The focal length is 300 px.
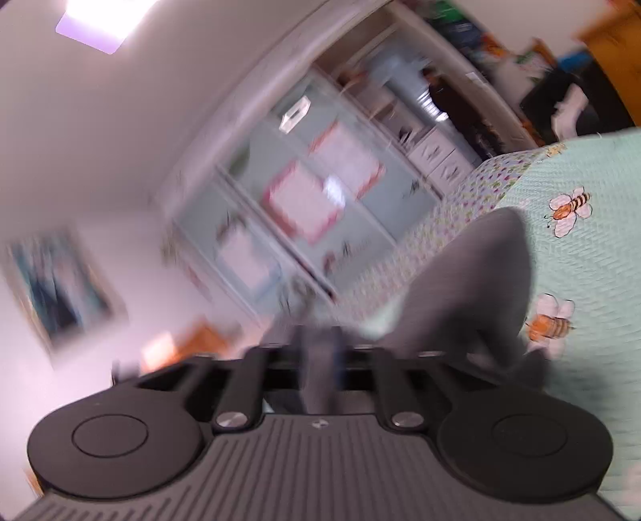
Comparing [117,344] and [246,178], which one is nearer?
[117,344]

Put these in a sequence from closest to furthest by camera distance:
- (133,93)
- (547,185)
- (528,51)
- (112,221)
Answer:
(547,185) → (528,51) → (133,93) → (112,221)

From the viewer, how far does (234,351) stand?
1574 millimetres

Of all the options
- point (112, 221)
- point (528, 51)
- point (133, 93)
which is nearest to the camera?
point (528, 51)

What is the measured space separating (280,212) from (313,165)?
1.616ft

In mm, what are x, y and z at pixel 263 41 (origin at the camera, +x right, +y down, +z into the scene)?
(-533, -1969, 2071)

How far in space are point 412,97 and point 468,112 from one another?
0.665 meters

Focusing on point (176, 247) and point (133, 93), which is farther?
point (176, 247)

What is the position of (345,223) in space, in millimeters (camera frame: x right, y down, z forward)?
(184, -338, 2501)

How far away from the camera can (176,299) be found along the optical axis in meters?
2.203

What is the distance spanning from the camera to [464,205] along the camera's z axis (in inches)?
44.34

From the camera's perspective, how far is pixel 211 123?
240.7cm

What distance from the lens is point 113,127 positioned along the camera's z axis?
1.702m

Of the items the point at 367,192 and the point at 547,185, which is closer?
the point at 547,185

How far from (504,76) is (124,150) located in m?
3.286

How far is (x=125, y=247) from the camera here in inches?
81.89

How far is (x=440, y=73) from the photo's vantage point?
2.548m

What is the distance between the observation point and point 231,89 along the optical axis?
2296 mm

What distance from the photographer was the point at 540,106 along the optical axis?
118.8 centimetres

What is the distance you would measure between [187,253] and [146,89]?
158.0 cm

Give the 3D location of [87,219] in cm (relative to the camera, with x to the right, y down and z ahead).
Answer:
(-194.5, -36.3, 186.8)

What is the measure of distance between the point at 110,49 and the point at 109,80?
256 mm

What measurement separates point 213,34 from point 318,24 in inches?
37.77
